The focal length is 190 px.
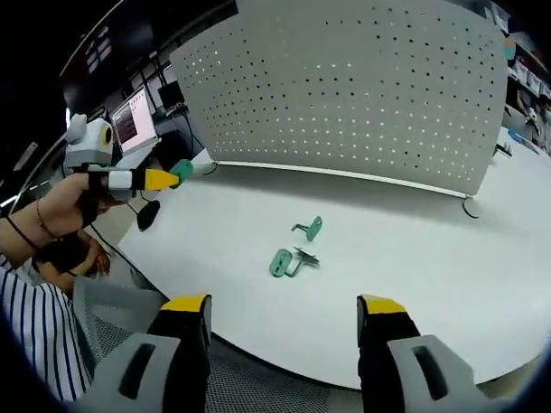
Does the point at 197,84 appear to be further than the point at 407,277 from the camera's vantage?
Yes

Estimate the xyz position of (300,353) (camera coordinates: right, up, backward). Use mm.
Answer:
(29, -181, -182)

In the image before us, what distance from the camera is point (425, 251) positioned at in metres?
0.223

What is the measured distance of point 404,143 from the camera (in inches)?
10.70

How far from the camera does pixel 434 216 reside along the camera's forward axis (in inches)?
10.15

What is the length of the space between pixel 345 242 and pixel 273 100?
0.967 ft

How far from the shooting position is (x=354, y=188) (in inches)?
14.09

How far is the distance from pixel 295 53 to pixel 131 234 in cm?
60.4

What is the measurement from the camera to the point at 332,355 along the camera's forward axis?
17.1 cm

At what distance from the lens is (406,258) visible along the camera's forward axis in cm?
23.0

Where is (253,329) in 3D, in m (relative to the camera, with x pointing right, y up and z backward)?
(-0.031, -0.166, -0.219)

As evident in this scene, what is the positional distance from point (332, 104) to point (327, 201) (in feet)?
0.593

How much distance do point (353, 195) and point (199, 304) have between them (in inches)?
13.01

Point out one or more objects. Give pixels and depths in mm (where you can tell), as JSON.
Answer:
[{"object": "lit monitor", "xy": [133, 120], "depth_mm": 588}, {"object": "striped sleeve", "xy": [26, 320]}, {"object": "table", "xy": [451, 285]}]

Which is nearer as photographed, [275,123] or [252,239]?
[252,239]

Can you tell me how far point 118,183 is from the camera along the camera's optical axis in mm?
168

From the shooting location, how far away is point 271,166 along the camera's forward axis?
1.555ft

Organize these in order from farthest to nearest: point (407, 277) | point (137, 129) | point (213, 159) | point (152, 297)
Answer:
point (137, 129), point (213, 159), point (152, 297), point (407, 277)
